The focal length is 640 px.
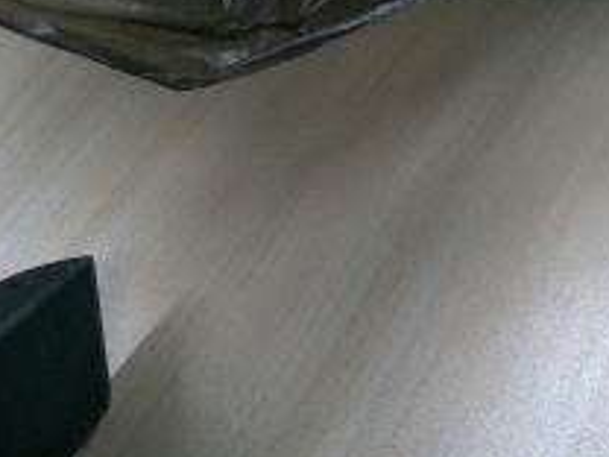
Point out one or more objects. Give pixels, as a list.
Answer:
- bag [188,68]

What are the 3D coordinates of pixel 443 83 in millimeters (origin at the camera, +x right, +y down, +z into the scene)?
(27, -28, 123)

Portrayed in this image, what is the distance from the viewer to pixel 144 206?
115 millimetres

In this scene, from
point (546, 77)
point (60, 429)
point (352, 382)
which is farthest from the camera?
point (546, 77)

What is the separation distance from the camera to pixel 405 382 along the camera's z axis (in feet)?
0.320

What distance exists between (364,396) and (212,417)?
0.076 ft

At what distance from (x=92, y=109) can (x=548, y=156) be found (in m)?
0.087

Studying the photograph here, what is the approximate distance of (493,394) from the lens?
0.095m

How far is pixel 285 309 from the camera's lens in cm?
10.5

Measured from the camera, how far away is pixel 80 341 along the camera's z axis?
81mm

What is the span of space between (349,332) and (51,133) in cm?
6.8

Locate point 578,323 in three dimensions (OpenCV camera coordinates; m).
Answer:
(0.045, 0.015, 0.099)

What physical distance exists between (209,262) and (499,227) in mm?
50

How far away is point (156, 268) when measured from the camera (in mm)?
110

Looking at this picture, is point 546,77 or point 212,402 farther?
point 546,77

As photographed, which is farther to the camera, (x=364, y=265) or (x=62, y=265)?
(x=364, y=265)

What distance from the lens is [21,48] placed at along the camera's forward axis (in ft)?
0.440

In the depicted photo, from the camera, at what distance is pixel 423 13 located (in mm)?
132
